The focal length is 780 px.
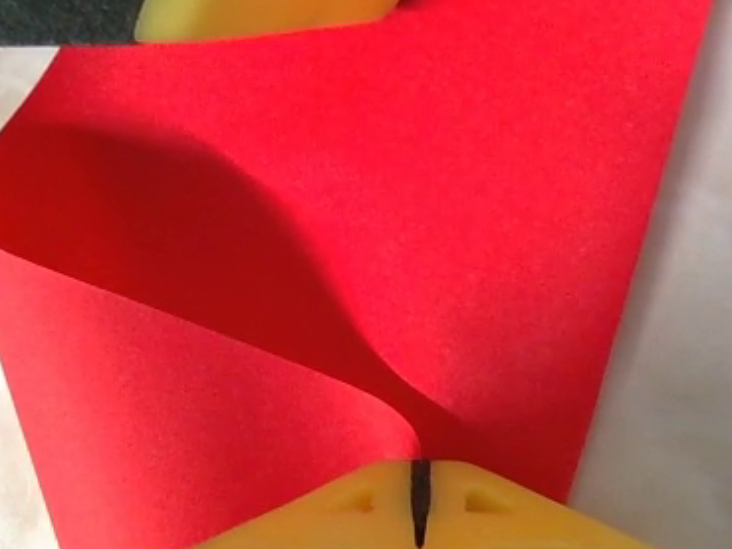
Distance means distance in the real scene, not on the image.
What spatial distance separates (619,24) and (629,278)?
0.096 feet

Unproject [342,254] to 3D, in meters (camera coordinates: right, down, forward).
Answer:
(-0.003, -0.003, 0.104)

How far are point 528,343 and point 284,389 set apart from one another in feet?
0.112

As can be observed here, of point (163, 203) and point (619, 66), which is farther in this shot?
point (163, 203)

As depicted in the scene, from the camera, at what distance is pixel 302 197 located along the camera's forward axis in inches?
4.22

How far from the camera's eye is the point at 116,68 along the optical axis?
0.122 meters

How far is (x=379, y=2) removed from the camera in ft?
0.311

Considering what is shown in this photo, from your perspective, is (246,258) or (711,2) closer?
(711,2)

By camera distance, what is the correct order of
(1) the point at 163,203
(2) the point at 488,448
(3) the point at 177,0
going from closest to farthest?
(3) the point at 177,0
(2) the point at 488,448
(1) the point at 163,203

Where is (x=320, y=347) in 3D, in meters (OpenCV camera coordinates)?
(-0.006, 0.010, 0.105)

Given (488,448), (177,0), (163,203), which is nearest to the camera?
(177,0)

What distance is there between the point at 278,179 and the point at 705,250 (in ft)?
0.186

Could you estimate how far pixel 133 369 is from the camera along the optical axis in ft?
0.386

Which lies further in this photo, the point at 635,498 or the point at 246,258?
the point at 246,258

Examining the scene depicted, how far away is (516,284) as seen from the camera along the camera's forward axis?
9.3 cm

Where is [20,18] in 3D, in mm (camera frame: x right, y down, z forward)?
(-30, -22, 68)

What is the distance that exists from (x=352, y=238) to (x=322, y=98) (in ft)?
0.065

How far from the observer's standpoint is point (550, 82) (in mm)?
90

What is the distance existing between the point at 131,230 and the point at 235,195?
0.059 feet

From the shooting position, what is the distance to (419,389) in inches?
3.89

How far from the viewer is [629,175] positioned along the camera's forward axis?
0.284ft

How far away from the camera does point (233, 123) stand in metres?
0.113

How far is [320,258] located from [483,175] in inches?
1.00
